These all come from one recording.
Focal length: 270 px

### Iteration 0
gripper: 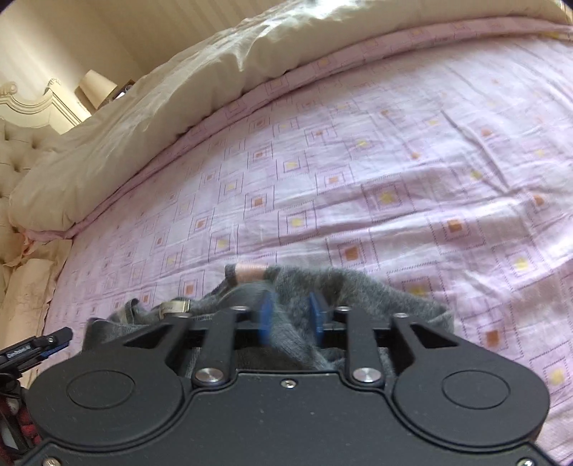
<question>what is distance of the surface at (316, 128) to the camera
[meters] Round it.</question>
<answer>0.30 m</answer>

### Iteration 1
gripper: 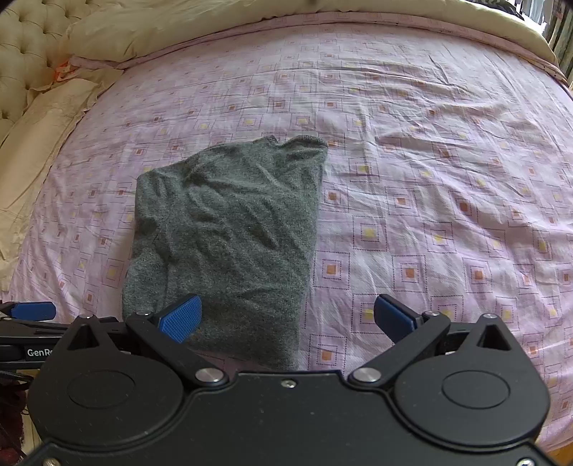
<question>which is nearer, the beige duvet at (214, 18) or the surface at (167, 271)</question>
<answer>the surface at (167, 271)</answer>
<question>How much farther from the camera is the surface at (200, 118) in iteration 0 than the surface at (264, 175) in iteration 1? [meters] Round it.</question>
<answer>0.13 m</answer>
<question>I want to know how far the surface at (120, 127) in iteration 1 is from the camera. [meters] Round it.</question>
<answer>0.44 m</answer>
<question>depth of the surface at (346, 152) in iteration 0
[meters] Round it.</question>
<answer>0.26 m</answer>
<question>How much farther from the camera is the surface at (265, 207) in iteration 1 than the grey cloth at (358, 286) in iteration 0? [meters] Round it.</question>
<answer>0.10 m</answer>
